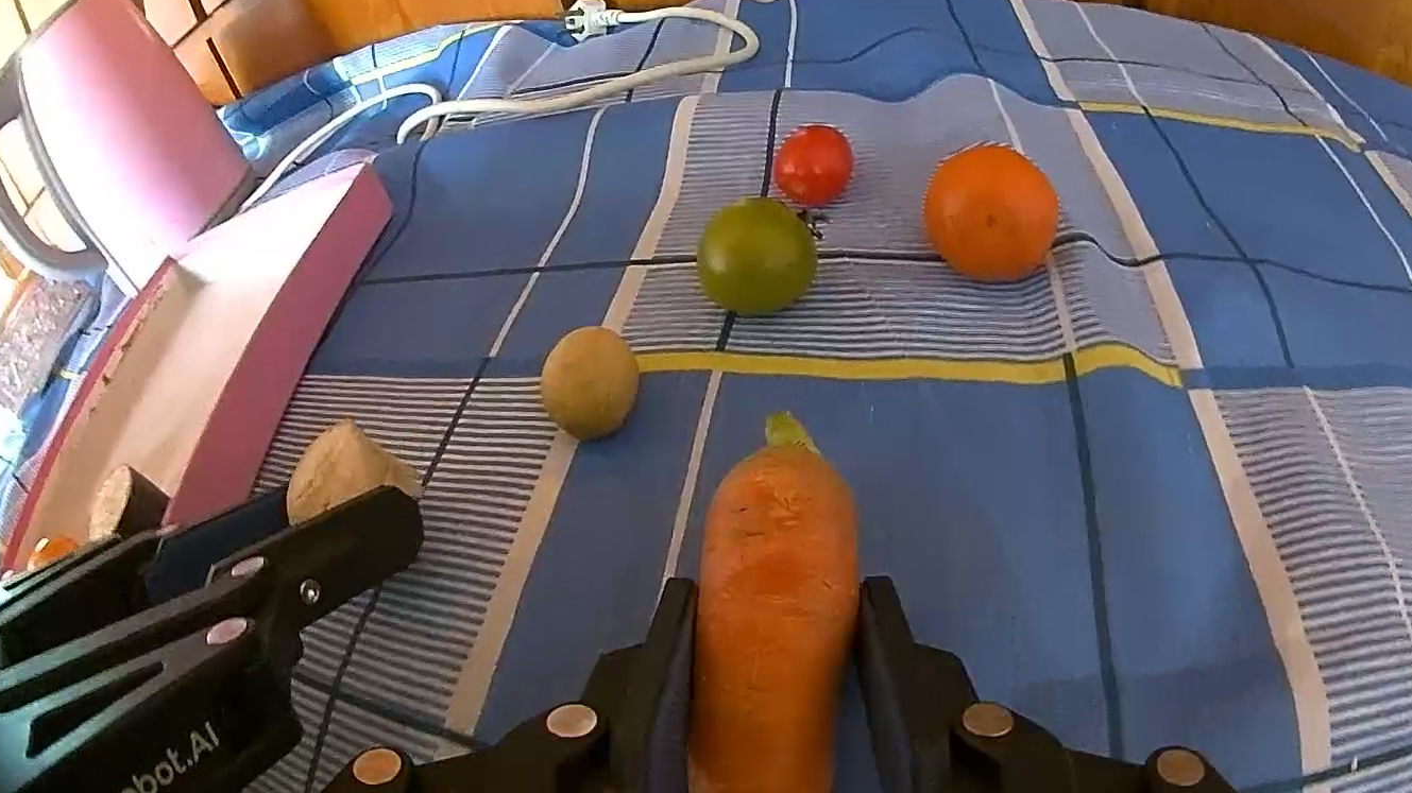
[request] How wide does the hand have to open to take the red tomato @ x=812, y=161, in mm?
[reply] around 27mm
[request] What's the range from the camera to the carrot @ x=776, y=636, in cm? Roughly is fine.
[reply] around 10cm
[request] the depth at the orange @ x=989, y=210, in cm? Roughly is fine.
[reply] around 16cm
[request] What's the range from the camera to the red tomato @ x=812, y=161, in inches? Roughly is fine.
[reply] around 8in
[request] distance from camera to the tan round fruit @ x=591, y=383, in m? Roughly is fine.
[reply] around 0.16m
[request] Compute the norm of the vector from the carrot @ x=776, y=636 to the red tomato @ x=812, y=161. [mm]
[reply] around 158mm
